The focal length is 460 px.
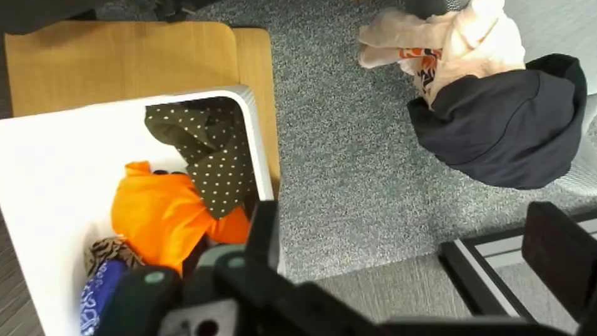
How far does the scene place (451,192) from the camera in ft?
4.514

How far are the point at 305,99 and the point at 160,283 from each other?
1225 mm

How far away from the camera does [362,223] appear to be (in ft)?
4.624

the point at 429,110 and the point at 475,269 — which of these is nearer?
the point at 429,110

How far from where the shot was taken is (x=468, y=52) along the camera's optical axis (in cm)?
46.3

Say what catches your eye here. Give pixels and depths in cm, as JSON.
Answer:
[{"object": "orange cloth", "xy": [162, 216], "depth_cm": 62.8}, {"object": "white box", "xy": [47, 157], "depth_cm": 60.9}, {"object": "peach clothing", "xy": [481, 44], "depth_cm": 45.3}, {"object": "dotted dark cloth", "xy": [218, 169], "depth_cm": 58.9}, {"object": "black clothing", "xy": [506, 126], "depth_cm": 45.9}, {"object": "wooden stand", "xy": [121, 59], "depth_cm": 63.0}]

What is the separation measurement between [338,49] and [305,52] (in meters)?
0.093

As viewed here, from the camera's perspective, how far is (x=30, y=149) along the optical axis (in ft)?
1.891

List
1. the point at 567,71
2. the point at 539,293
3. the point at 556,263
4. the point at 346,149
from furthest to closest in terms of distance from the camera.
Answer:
the point at 539,293, the point at 346,149, the point at 567,71, the point at 556,263

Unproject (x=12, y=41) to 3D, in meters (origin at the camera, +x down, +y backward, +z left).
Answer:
(-0.170, -0.627, 0.382)

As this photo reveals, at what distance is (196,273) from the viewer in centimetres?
12.1

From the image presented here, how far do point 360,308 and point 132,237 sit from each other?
100.6 centimetres

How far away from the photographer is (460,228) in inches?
55.37

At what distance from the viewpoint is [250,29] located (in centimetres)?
124.6

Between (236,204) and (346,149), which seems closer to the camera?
(236,204)

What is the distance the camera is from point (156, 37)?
0.620 meters

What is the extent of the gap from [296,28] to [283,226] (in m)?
0.588

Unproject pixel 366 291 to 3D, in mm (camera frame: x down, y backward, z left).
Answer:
(394, -1475, -218)
